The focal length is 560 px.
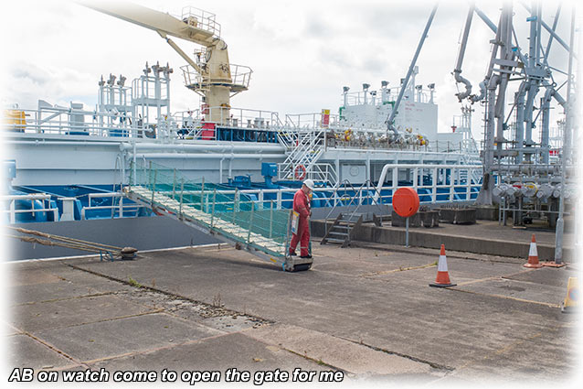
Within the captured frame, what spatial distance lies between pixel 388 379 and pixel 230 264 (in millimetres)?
7448

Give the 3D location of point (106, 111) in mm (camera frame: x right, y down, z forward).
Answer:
(-8579, -3855, 26062)

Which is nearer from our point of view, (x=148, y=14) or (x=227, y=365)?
(x=227, y=365)

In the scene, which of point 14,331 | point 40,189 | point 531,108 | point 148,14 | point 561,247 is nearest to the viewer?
point 14,331

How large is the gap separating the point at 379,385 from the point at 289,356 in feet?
3.99

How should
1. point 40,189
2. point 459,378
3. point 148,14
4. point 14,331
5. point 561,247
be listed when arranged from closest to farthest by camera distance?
point 459,378
point 14,331
point 561,247
point 40,189
point 148,14

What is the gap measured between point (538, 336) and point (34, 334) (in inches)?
251

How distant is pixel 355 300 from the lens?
30.0 ft

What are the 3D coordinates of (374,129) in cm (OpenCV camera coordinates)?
(497, -390, 3375)

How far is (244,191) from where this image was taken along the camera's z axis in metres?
17.2

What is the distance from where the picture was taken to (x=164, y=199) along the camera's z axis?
15.0m

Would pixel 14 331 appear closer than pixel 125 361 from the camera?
No

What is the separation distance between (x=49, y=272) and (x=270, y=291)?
194 inches

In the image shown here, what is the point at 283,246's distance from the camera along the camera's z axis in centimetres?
1245

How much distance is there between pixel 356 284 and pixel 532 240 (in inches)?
169

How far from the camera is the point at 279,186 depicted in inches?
911

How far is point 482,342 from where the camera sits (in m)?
6.84

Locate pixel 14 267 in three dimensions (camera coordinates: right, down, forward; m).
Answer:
(-5.90, 1.56, 11.97)

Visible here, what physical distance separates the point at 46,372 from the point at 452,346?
4.53 metres

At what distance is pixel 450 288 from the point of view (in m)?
9.96

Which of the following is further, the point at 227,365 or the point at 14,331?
the point at 14,331

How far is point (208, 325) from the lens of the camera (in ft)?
25.0

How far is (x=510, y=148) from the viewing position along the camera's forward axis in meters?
21.1
